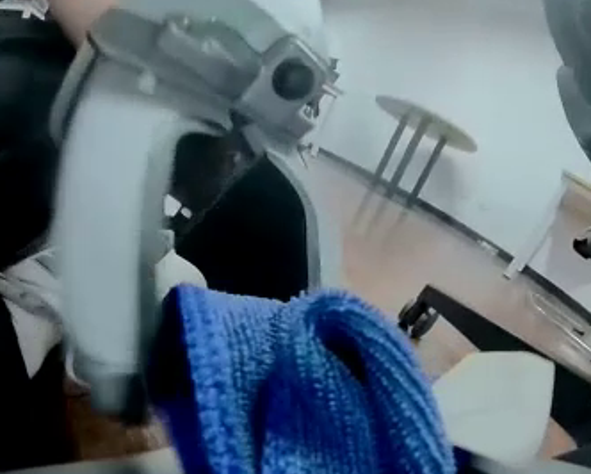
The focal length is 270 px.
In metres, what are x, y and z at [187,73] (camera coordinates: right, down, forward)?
(-0.040, -0.059, 0.092)

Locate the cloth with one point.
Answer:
[312, 462]

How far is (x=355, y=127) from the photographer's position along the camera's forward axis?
2978mm

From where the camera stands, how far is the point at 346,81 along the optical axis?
307.8 centimetres

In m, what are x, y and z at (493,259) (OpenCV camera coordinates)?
(1.493, 0.121, 1.700)

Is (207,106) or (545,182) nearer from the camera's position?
(207,106)

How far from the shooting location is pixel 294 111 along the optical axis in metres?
0.122

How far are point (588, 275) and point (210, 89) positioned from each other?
2827 mm

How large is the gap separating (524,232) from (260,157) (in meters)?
2.710

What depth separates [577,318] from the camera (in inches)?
51.09

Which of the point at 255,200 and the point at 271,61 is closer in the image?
the point at 271,61

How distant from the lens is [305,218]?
11.4 centimetres

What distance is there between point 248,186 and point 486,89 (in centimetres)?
304.3

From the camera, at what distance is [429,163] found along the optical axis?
2.404 m

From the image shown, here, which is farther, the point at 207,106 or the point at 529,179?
the point at 529,179

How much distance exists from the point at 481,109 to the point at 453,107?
28.1 cm

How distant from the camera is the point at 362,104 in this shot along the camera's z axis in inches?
115.74

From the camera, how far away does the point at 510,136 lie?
6.490 ft
